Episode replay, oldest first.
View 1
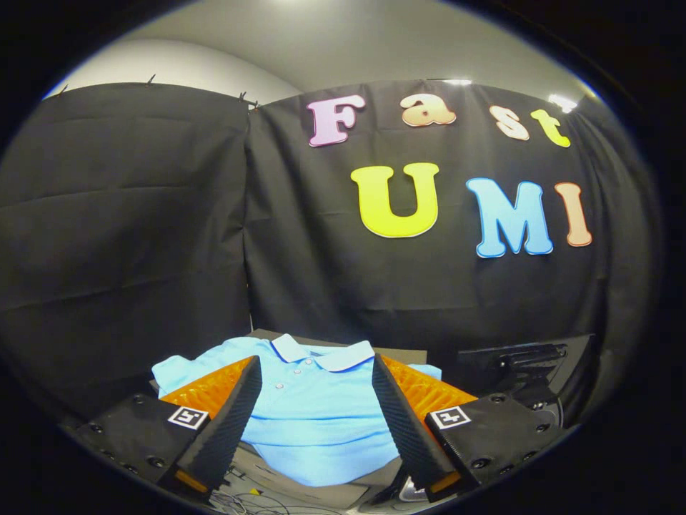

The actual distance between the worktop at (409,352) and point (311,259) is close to 23 inches.
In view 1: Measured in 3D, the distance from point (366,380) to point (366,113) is 43 inches.
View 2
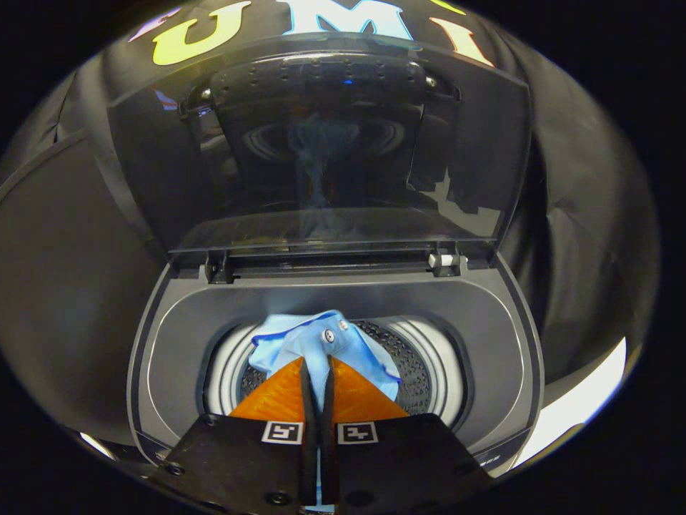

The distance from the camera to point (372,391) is 4 inches.
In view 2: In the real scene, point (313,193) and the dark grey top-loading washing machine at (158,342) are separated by 8 inches, point to point.
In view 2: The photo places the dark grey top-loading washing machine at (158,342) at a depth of 6 inches.
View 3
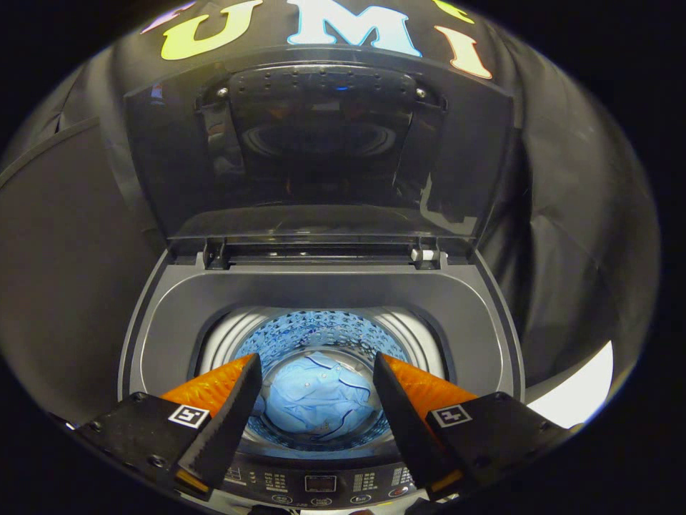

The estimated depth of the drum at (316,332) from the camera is 9 inches.
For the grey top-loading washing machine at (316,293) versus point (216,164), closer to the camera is point (216,164).
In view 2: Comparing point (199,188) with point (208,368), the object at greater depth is point (208,368).
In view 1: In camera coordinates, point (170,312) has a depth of 24 inches.
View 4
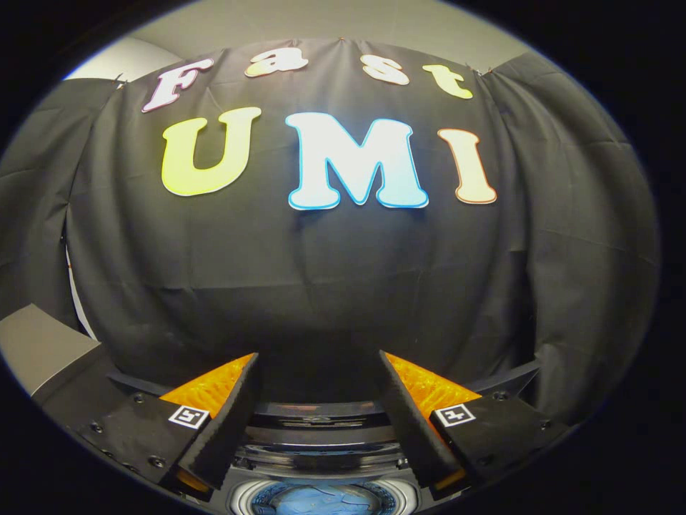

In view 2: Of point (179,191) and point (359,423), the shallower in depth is point (359,423).
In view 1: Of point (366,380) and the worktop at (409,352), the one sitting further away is the worktop at (409,352).
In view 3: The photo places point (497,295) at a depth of 8 inches.
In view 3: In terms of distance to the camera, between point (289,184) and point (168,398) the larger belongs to point (289,184).
